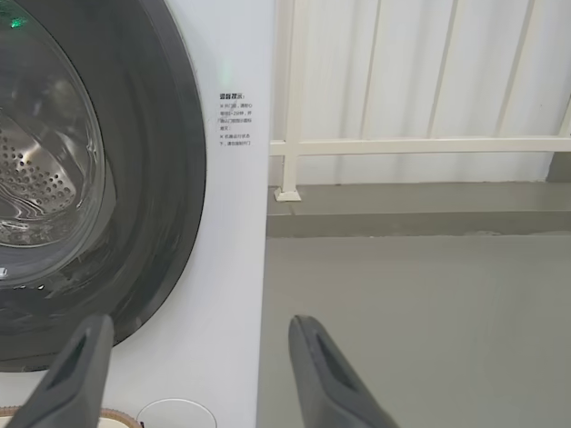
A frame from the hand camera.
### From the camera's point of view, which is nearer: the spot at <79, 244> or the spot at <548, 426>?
the spot at <79, 244>

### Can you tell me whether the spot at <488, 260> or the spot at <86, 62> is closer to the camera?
the spot at <86, 62>

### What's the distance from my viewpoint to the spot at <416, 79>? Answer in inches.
approximately 50.4 inches

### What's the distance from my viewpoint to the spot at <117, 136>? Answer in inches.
approximately 14.1 inches

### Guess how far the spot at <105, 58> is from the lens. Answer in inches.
approximately 13.0 inches

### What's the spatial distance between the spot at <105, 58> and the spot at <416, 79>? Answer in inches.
approximately 42.5 inches

